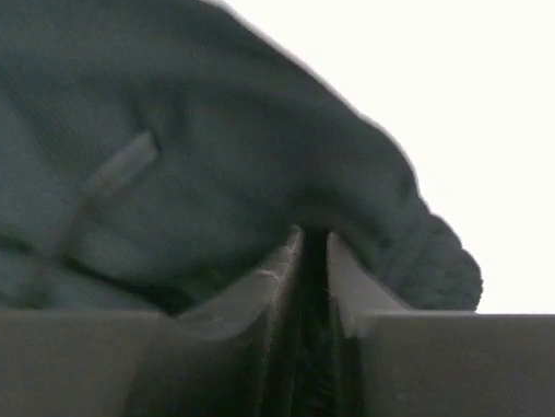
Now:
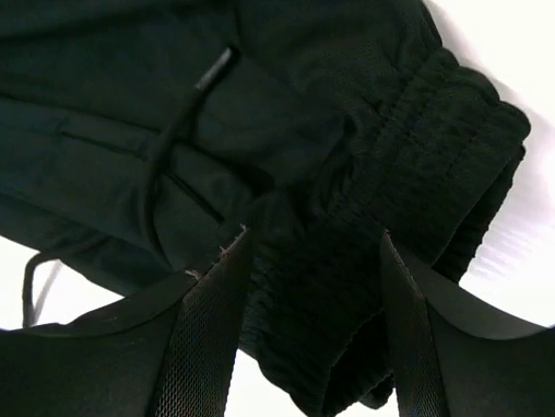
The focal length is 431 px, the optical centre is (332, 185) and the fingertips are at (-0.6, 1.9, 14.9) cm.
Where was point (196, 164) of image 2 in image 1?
[90, 295]
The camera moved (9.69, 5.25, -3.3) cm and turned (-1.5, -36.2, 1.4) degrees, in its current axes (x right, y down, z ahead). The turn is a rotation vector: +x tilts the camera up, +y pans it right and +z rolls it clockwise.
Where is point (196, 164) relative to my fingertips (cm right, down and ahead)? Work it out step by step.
Match in image 1: (90, 295)
Lens distortion: small
Corrected for the turn = (90, 295) rotated by (1.5, 36.2, -1.4) degrees = (387, 272)
Disparity in x = 387 − 196 = 191 px
Pixels from centre = 387 − 332 = 55 px
Depth = (focal length × move right − pixels from centre × move ahead) ÷ disparity = (431 × 9.69 − 55 × (-3.3)) ÷ 191 = (4176.39 − (-181.5)) ÷ 191 = 4357.89 ÷ 191 = 22.8 cm
Right of the camera = (x − centre x) × depth ÷ focal length = (196 − 332) × 22.8 ÷ 431 = -7.2 cm
Down from the camera = (y − centre y) × depth ÷ focal length = (164 − 185) × 22.8 ÷ 431 = -1.1 cm
Offset = (right, down, depth) − fingertips = (-7.2, -1.1, 22.8) − (-0.6, 1.9, 14.9) = (-6.6, -3.0, 7.9) cm
Would closing now pinch that exact spot? no
